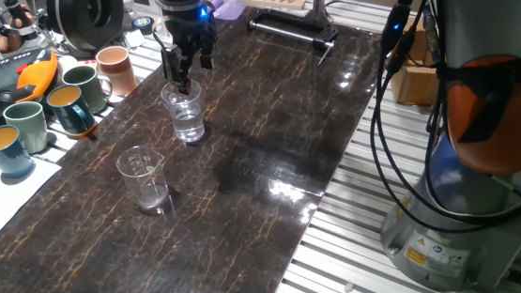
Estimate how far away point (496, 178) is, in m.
0.508
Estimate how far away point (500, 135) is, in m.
0.478
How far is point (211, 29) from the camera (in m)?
0.810
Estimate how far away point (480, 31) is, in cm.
45.8
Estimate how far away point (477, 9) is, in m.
0.451
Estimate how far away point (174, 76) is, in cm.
74.8
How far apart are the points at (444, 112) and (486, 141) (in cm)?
6.1
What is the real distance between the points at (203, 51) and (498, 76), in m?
0.534
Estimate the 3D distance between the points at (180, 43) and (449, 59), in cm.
43.1
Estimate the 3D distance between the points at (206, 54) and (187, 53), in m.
0.087
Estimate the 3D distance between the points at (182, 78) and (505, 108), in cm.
50.9
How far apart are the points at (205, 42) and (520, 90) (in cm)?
52.0
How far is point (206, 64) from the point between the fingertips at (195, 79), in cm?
4.4
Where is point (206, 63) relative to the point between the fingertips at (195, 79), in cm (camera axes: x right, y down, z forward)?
1.8, -3.6, 1.9
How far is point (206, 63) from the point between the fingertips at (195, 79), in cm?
4.4
